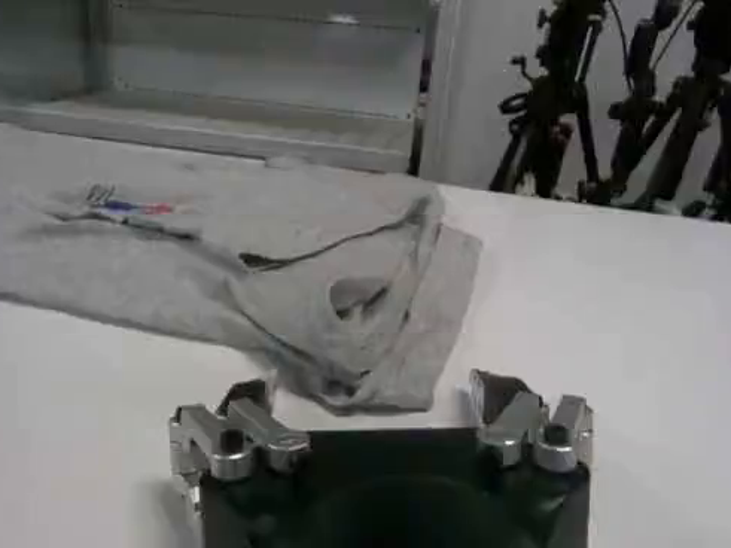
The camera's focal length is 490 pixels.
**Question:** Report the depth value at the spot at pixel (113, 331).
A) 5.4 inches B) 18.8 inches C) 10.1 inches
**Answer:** C

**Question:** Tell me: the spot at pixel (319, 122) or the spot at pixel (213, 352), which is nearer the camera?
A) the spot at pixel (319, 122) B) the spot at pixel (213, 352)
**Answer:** B

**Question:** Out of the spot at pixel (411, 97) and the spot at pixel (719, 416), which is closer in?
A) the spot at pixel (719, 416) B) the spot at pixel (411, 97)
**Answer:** A

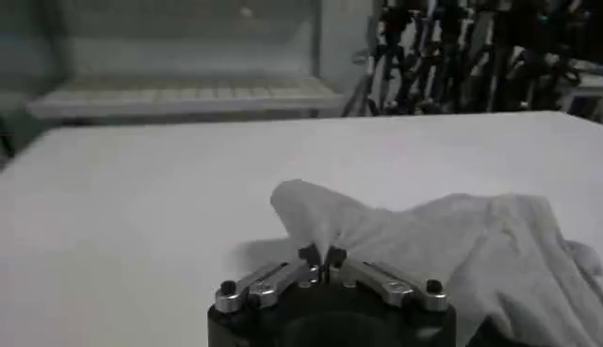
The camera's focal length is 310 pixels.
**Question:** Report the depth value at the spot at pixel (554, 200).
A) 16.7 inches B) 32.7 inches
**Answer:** A

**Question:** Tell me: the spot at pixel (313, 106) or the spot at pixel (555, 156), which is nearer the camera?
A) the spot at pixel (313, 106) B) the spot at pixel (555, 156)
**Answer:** B

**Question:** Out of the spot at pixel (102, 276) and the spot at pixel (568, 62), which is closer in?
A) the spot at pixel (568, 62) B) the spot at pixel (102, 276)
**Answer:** B

